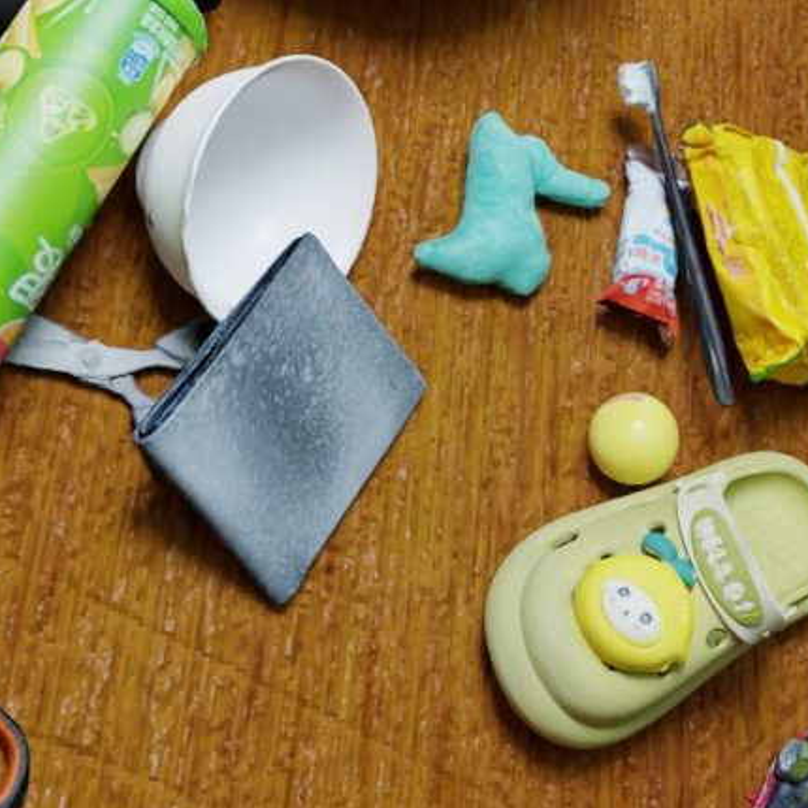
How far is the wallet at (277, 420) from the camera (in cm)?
70.2
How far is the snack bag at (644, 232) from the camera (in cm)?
82.7
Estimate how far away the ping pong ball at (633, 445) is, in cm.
76.4
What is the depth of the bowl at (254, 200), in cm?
72.9
